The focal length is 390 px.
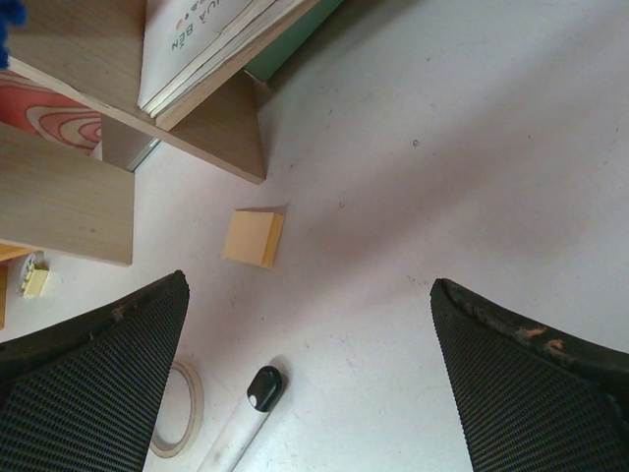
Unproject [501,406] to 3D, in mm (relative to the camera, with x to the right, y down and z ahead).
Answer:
(47, 41, 95)

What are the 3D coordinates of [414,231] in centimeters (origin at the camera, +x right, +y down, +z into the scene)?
(7.3, -0.6, 28.4)

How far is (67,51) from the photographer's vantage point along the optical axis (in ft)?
0.869

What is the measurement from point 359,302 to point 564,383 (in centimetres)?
22.7

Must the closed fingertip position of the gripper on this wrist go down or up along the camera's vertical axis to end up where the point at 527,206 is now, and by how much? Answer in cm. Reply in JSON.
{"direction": "up", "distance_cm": 3.9}

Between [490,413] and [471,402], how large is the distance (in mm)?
13

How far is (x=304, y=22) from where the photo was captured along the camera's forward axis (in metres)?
0.376

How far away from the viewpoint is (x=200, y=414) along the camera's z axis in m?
0.372

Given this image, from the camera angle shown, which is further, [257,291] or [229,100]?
[229,100]

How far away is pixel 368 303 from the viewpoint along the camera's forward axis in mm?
294

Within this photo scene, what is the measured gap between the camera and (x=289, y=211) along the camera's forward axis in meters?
0.366

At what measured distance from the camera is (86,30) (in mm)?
285

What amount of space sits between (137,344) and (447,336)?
0.099 metres

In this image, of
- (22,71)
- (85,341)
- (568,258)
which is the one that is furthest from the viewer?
(22,71)

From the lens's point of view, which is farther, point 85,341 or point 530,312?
point 530,312

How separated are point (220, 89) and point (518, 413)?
386mm

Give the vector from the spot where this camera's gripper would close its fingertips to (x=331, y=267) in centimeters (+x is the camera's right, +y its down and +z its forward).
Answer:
(1.7, 0.6, 17.2)

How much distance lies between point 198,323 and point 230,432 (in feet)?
0.403

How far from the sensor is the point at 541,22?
0.262 metres

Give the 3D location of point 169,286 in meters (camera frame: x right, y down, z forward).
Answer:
(-0.049, 0.016, 0.131)

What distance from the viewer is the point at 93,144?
0.753 metres

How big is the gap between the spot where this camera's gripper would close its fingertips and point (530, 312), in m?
0.152

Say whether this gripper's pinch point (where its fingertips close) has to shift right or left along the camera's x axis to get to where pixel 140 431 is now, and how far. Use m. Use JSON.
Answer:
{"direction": "left", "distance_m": 0.048}

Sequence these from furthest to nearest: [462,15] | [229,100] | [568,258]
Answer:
1. [229,100]
2. [462,15]
3. [568,258]

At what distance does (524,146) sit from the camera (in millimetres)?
250

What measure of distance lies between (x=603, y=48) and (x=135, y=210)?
0.541 metres
